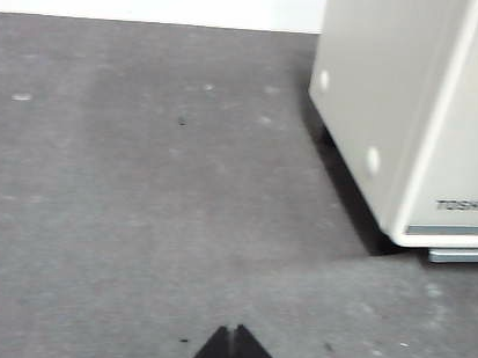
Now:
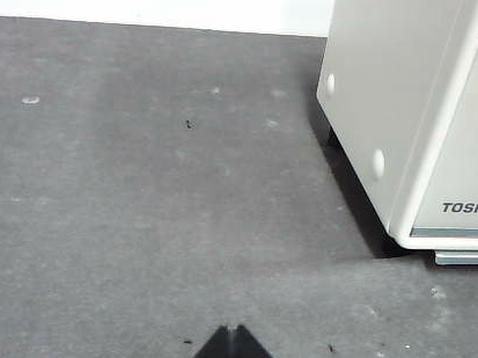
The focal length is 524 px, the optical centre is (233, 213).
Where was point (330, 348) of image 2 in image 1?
[327, 346]
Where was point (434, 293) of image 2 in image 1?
[430, 291]
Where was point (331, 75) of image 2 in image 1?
[324, 73]
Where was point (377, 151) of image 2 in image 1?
[371, 148]
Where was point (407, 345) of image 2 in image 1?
[405, 343]
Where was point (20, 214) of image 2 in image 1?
[13, 213]
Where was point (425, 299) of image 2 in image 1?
[421, 297]
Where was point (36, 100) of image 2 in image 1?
[27, 97]
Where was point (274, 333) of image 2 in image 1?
[271, 330]
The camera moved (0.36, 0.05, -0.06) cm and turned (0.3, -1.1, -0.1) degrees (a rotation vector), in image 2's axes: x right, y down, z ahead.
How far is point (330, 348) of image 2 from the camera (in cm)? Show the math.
Same point in image 1: (327, 346)
Lens distortion: small
With the camera's turn undone = (327, 346) rotated by (-0.3, 1.1, 0.1) degrees = (337, 350)
Shift in x = 337 − 330 = 7 px, too small to triangulate
Estimated depth ≈ 27.3 cm
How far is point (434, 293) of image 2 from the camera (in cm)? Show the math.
Same point in image 1: (430, 291)
Lens distortion: small
With the camera's turn undone = (430, 291) rotated by (-0.3, 1.1, 0.1) degrees = (442, 295)
Shift in x = 442 − 434 = 8 px, too small to triangulate
Estimated depth ≈ 31.4 cm
